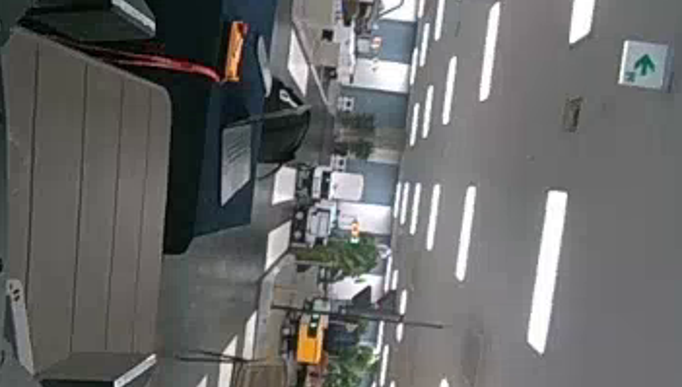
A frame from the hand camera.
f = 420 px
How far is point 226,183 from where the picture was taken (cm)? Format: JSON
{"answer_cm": 126.5}
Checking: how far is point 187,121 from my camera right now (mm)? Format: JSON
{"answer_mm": 1097}
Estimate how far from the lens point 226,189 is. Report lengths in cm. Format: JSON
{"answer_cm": 127.3}
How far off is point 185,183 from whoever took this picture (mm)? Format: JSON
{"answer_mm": 1096}
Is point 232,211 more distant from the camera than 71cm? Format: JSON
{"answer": true}
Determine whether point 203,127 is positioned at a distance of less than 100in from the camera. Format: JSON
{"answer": true}
